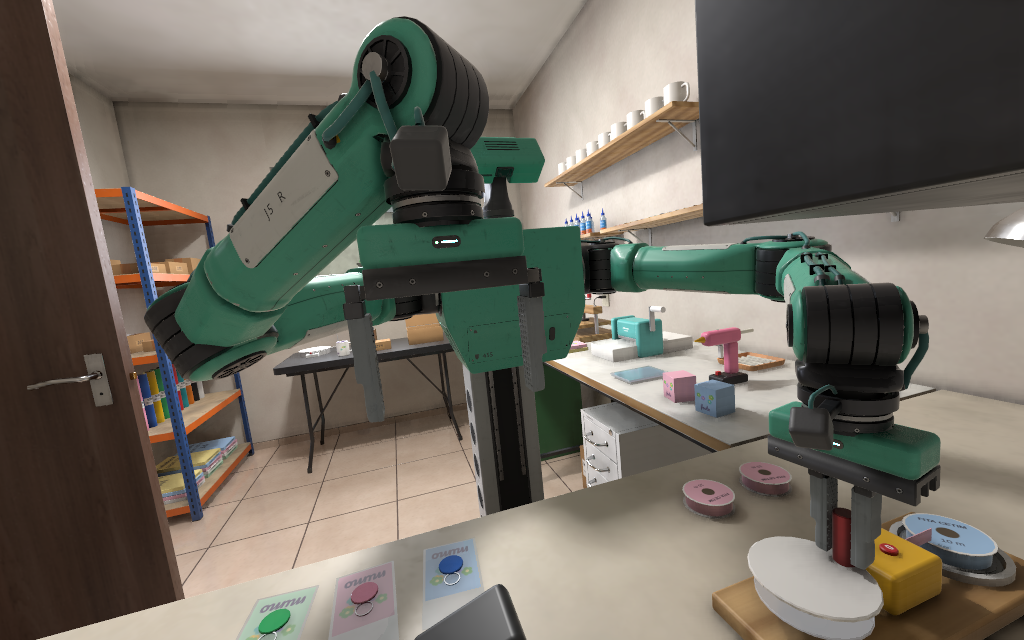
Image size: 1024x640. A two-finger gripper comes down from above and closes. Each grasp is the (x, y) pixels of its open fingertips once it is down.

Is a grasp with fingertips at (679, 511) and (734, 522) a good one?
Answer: No

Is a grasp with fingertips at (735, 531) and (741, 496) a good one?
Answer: No

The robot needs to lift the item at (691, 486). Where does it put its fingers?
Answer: [[676, 497], [742, 506]]

